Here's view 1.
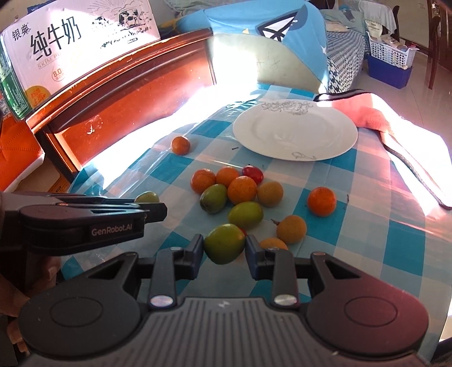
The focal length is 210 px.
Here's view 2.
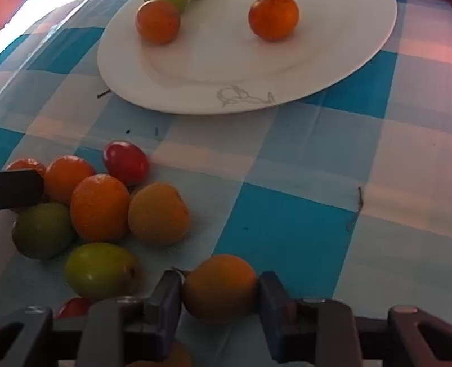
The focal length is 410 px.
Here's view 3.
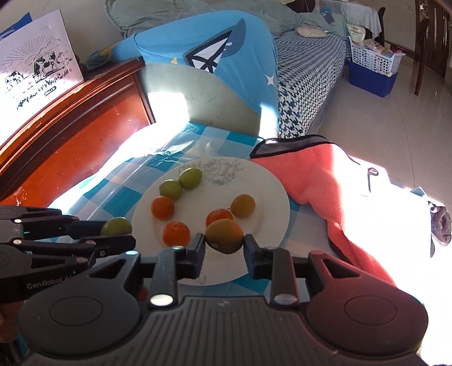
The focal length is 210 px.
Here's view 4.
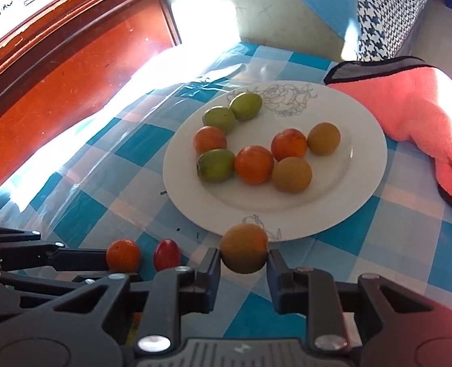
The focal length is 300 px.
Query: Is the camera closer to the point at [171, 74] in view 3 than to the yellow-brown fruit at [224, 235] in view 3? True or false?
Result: False
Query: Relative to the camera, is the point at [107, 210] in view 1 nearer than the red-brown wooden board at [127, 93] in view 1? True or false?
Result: True
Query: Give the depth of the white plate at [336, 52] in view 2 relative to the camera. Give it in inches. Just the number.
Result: 8.9
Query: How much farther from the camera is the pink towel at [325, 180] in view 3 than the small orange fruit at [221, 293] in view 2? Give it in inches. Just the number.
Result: 4.1
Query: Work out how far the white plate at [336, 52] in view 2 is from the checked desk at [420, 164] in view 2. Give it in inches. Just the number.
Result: 3.2
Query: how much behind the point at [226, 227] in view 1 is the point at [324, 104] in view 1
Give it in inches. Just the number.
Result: 8.7
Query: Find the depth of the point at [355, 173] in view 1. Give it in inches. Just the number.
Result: 9.3
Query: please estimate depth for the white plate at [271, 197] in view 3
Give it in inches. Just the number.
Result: 10.3
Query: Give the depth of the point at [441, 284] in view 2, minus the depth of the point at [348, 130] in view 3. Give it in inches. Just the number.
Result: -30.5
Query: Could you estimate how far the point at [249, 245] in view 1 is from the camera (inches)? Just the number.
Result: 4.7
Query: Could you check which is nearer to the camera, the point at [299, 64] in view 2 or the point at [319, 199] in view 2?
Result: point at [319, 199] in view 2
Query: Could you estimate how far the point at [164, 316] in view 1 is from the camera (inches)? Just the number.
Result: 1.9
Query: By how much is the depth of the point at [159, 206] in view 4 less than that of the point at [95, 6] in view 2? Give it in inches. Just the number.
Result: 3.2
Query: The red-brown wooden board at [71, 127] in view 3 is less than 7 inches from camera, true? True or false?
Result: False
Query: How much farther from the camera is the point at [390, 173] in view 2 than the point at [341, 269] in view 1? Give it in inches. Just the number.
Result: 4.6
